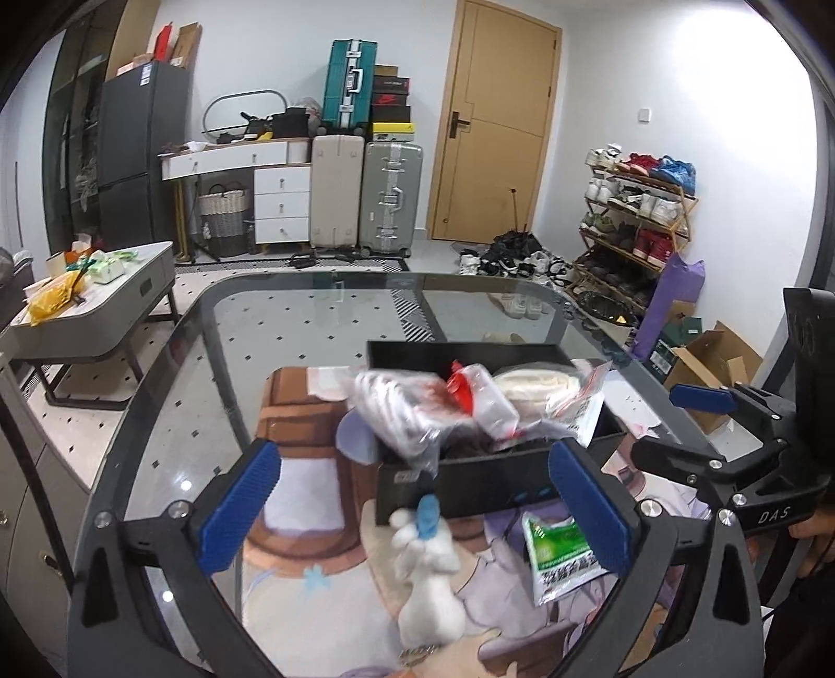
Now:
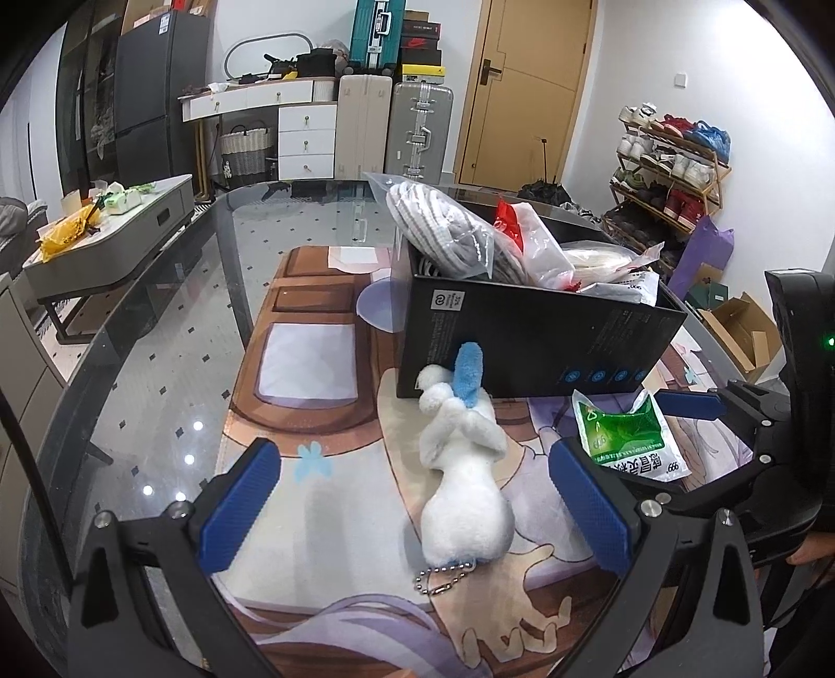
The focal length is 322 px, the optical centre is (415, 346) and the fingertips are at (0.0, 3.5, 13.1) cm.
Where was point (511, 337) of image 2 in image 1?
[461, 487]
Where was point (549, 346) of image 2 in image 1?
[495, 486]
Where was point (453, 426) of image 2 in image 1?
[417, 559]
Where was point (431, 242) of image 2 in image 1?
[391, 440]
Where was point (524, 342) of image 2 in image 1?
[473, 488]
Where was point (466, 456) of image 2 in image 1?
[428, 578]
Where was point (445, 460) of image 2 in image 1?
[414, 579]
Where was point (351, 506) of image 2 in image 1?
[346, 611]
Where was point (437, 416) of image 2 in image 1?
[405, 551]
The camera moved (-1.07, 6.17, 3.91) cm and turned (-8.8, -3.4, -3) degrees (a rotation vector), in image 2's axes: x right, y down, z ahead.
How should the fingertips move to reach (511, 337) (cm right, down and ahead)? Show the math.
Same point in image 1: (461, 487)
Lens distortion: too large to triangulate
Depth ≈ 14.6 cm
Right of the camera = (x - centre x) × depth / focal length = (511 - 415) × 14.6 / 322 = 4.4 cm
Down from the camera = (y - centre y) × depth / focal length = (337 - 346) × 14.6 / 322 = -0.4 cm
From the fingertips = (right, down, depth) - fingertips = (4.4, -0.4, 14.6) - (0.0, 3.5, 13.1) = (4.4, -3.9, 1.5) cm
Would closing now pinch that exact spot? no
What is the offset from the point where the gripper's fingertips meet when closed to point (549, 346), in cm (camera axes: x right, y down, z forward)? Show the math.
Same point in image 1: (495, 486)
Lens distortion: too large to triangulate
Depth ≈ 15.2 cm
Right of the camera ≈ 6.8 cm
Down from the camera ≈ 0.0 cm
From the fingertips = (right, down, depth) - fingertips = (6.8, 0.0, 15.2) - (0.0, 3.5, 13.1) = (6.8, -3.5, 2.1) cm
Would closing now pinch that exact spot? no
